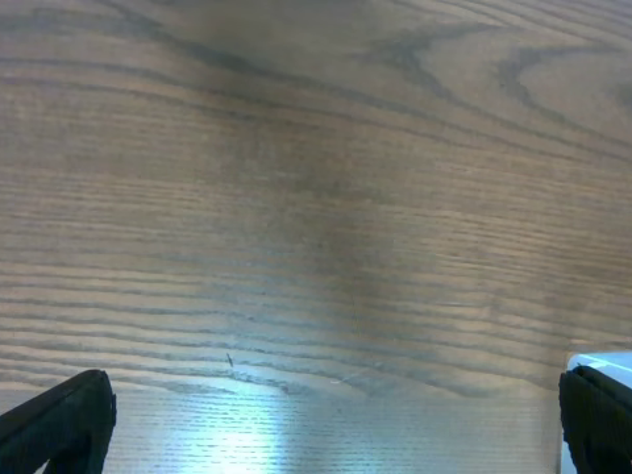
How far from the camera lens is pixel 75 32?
30.0cm

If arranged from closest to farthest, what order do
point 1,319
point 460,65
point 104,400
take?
1. point 104,400
2. point 1,319
3. point 460,65

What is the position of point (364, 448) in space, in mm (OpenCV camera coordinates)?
(36, 157, 314)

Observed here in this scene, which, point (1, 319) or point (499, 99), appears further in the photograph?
point (499, 99)

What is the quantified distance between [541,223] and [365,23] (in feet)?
0.679

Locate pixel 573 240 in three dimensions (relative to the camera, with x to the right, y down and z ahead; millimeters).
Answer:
(210, 3, 329)

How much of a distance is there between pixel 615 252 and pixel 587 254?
0.086 ft

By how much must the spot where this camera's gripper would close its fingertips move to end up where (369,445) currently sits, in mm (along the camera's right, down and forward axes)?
(32, 122, 220)

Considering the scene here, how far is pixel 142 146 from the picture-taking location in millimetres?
303

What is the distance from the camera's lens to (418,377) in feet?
1.043

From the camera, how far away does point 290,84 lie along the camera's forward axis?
0.311 m

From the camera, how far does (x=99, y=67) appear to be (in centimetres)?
30.1

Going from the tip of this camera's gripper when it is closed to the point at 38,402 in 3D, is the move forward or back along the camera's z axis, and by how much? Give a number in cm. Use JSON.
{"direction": "back", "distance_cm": 1.7}

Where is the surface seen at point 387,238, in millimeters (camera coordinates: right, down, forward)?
(54, 1, 316)

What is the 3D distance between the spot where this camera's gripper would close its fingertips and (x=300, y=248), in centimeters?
21.9

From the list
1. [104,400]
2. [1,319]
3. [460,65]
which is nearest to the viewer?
[104,400]

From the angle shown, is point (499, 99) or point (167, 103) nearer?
point (167, 103)

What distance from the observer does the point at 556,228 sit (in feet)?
1.076

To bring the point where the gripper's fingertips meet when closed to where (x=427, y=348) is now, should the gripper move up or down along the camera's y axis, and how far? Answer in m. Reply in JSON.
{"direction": "down", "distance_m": 0.051}

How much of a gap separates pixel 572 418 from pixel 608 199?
1.063 ft

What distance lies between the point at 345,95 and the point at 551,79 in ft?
0.557

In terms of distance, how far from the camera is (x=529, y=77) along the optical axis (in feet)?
1.072

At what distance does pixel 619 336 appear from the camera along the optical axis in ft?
1.091

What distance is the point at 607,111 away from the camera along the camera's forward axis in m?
0.332

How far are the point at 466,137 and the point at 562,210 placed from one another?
0.100 meters

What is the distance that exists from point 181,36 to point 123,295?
0.183m

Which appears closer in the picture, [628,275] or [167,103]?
[167,103]
